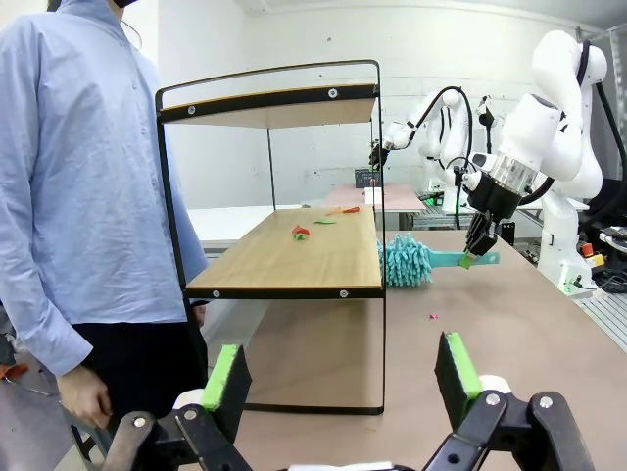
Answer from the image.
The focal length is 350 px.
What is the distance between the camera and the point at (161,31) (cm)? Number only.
161.2
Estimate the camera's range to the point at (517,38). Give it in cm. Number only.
288.5
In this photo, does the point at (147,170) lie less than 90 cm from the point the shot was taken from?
Yes.
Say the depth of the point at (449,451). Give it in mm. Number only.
74
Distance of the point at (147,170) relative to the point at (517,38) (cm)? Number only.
401.7
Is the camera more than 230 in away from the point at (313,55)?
No.
